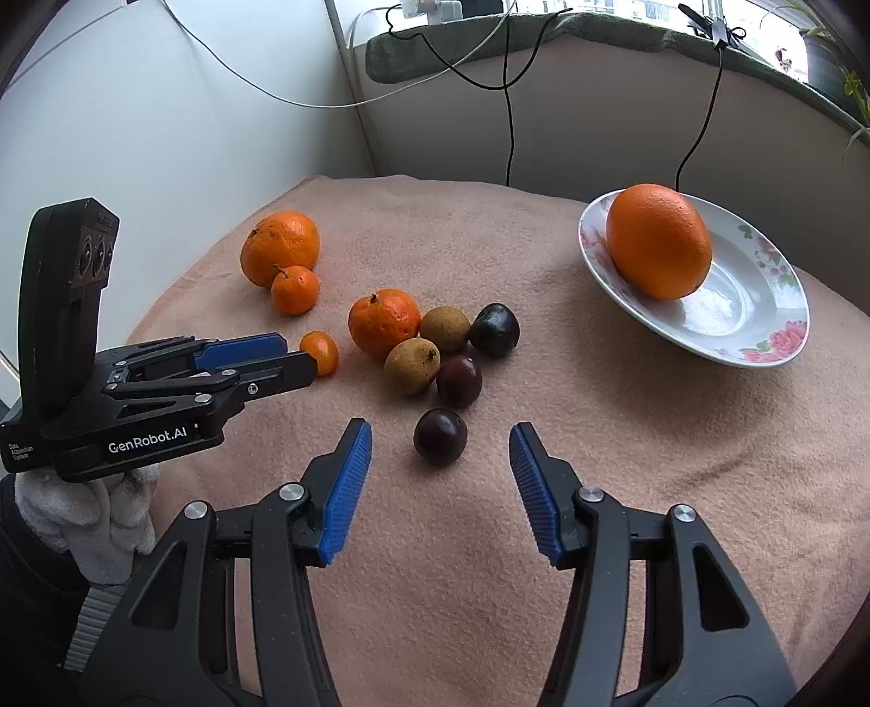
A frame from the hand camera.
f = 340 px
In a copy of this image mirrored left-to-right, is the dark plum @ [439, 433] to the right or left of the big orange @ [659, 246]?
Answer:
right
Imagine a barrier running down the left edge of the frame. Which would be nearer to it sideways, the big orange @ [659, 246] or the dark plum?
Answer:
the dark plum
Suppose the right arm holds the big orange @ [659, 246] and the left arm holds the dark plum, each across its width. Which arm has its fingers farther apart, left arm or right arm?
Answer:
right arm
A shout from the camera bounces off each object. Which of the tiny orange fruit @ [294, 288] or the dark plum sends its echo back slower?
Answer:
the tiny orange fruit
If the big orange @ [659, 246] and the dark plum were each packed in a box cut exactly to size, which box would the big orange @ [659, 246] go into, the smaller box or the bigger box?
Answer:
the bigger box
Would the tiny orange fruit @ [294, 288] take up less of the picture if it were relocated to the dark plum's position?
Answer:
no
